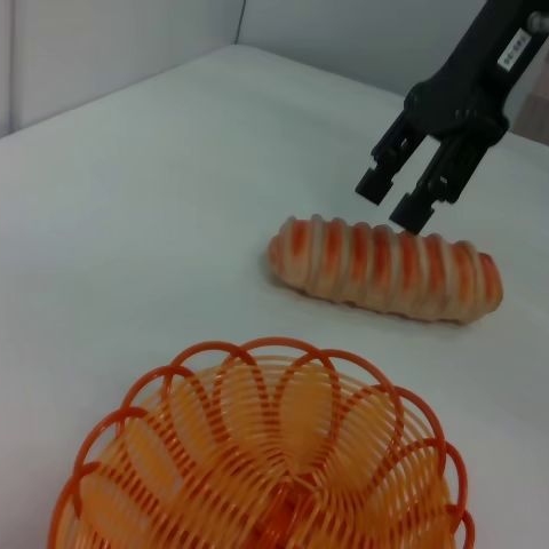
Q1. 5 inches: is the bread wider than that? Answer yes or no.
A1. no

Q2. What is the real-world size of the bread at its longest? No need to be exact. Say it as you would aloud.
A2. five inches

Q3. Work out how far the bread is from the camera's viewpoint. No need to be exact. Say it as you would aloud.
A3. fifteen inches

Q4. How far off is the basket from whoever took this picture? No need to be exact. Say it as you would aloud.
A4. eleven inches

